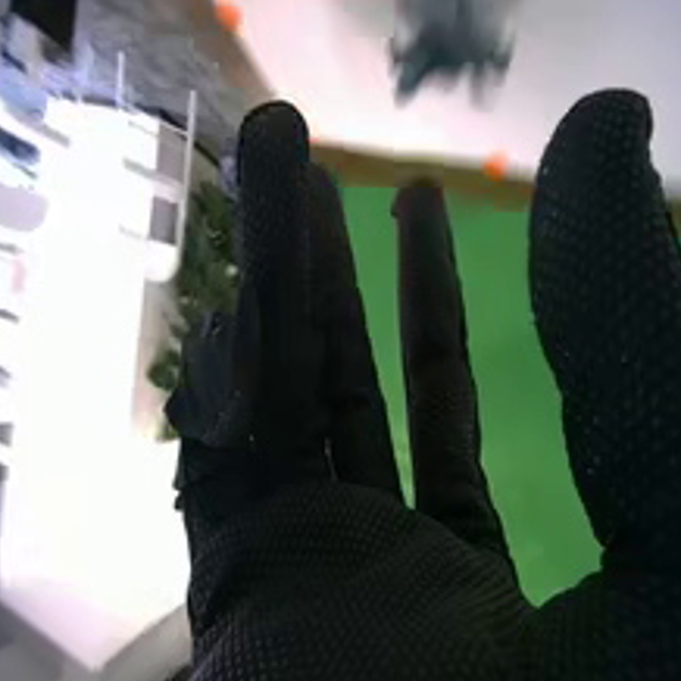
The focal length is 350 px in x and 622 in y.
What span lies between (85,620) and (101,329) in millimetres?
1179

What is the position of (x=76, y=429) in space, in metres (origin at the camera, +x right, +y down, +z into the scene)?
(-1.919, 0.364, 2.583)

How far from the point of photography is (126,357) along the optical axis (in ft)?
8.173

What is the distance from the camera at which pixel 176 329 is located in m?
2.574

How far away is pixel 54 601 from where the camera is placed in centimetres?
260.5

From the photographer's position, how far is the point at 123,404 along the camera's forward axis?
2504 millimetres

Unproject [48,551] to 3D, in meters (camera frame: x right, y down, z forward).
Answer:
(-2.154, 0.875, 2.630)

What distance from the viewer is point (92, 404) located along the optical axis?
8.378ft

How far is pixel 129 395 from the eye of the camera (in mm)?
2495

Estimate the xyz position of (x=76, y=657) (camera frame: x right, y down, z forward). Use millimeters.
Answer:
(-1883, 1274, 2546)

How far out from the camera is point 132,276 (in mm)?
2462

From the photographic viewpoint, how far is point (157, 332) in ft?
8.144

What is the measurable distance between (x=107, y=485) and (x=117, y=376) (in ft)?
1.460

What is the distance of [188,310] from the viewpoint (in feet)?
8.570
